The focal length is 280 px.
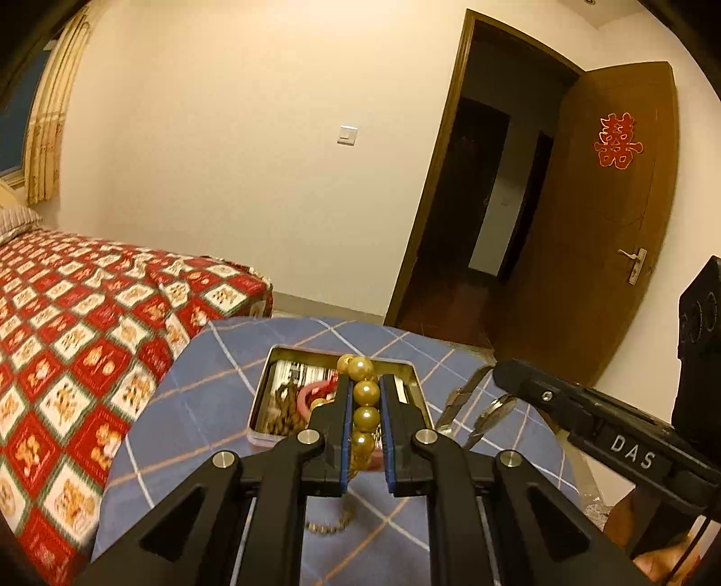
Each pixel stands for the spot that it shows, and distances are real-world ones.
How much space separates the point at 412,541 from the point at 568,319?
1.333 m

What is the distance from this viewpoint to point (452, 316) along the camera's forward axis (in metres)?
2.179

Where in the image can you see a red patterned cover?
(68, 316)

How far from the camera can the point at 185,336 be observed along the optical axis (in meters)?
0.377

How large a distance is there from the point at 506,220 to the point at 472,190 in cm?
56.8

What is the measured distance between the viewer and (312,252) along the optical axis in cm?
147.1

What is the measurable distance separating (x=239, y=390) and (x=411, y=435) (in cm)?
30.3

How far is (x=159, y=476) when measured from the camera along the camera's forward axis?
178 millimetres

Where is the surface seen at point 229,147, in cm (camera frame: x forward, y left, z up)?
(118.5, 72.7, 88.6)

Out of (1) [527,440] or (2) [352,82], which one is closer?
(1) [527,440]

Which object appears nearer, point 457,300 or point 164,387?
point 164,387

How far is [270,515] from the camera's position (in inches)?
1.84

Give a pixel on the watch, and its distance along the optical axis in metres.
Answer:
(491, 413), 0.143 metres

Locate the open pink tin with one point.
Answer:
(266, 388)

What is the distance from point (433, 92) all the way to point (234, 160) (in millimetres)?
1107

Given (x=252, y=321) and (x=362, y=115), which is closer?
(x=252, y=321)

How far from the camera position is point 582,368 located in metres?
0.944

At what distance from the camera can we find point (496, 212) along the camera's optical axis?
110.95 inches

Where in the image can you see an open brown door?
(622, 203)

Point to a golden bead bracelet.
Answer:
(366, 392)

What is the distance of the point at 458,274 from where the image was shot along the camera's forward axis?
317.9 cm

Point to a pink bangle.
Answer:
(309, 395)

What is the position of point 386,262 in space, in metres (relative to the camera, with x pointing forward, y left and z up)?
(1.498, -0.129, 0.262)
